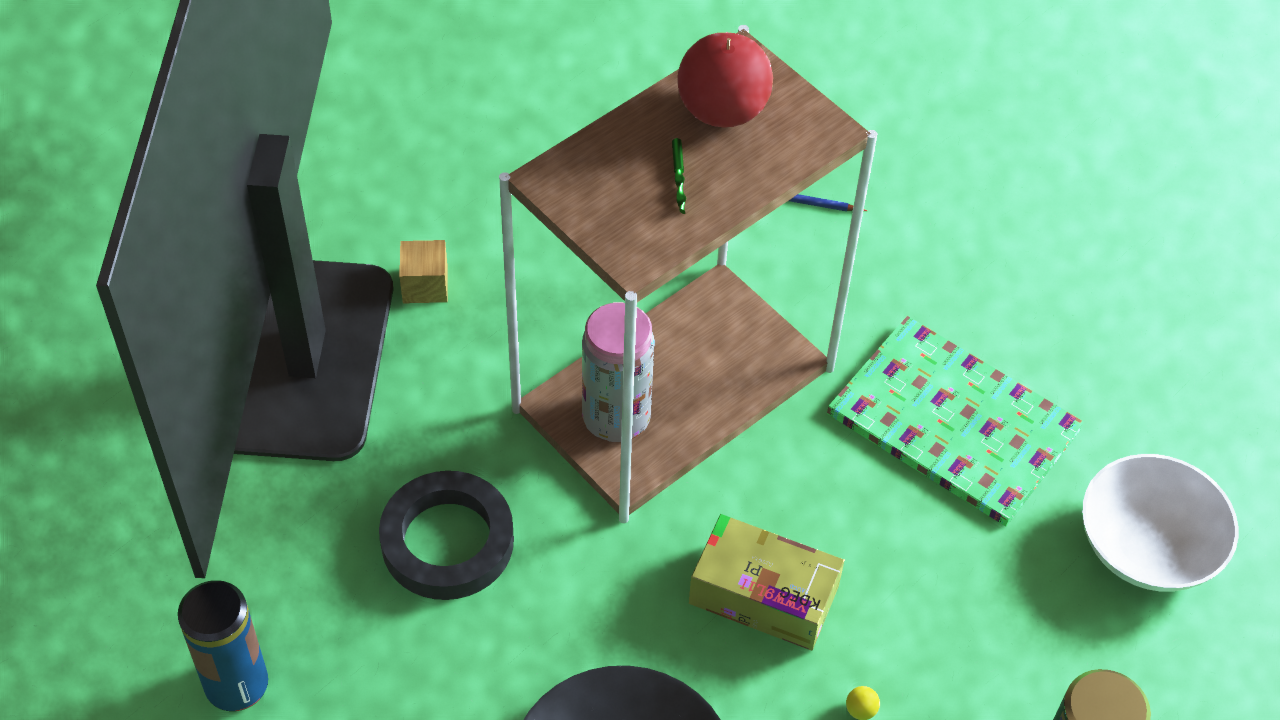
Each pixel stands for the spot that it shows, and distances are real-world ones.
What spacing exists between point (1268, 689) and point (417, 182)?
0.925 metres

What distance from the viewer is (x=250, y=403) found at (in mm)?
1754

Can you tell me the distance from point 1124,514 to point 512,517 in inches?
21.35

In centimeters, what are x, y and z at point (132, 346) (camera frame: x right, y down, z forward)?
(-33.3, -0.9, 126.8)

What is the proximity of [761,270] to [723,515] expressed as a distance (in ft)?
1.022

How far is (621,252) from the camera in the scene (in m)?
1.462

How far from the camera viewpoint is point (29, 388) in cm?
177.0

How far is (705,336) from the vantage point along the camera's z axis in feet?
5.921

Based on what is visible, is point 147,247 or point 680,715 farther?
point 680,715

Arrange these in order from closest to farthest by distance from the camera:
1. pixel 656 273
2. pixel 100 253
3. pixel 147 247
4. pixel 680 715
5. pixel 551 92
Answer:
pixel 147 247, pixel 656 273, pixel 680 715, pixel 100 253, pixel 551 92

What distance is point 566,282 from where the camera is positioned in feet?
6.086

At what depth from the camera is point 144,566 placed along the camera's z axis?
166.7 cm

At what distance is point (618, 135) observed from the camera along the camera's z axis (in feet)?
5.019

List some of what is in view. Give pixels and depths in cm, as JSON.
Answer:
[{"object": "jar", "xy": [609, 372], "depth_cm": 164.1}, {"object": "block", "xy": [423, 271], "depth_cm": 180.6}]

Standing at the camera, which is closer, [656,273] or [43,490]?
[656,273]

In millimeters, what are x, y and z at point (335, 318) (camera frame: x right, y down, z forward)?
(-285, -39, 1812)

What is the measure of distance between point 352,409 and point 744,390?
1.172 ft

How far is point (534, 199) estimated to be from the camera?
1.490 meters
